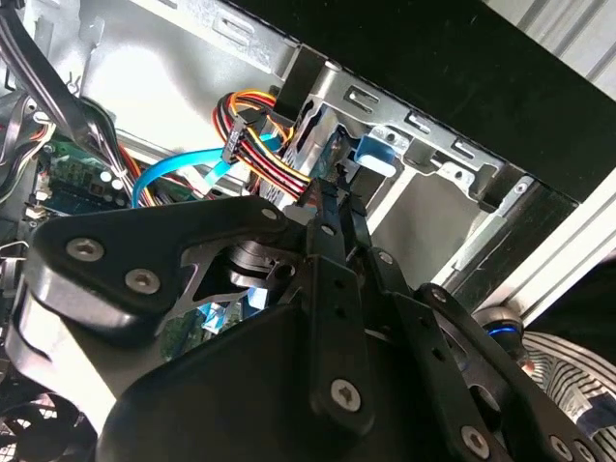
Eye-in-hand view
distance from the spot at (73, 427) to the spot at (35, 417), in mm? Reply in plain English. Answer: The segment joining the spot at (73, 427) and the spot at (35, 417) has a length of 32 millimetres.
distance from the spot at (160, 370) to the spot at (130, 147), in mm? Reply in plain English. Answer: The segment joining the spot at (160, 370) and the spot at (130, 147) has a length of 275 millimetres.
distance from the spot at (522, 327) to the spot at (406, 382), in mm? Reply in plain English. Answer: The segment joining the spot at (522, 327) and the spot at (406, 382) has a length of 433 millimetres.
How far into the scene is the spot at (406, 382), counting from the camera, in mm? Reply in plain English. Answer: Relative to the camera, the spot at (406, 382) sits at a depth of 81 millimetres.
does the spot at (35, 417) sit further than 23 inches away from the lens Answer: Nope
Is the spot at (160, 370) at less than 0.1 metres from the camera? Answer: Yep
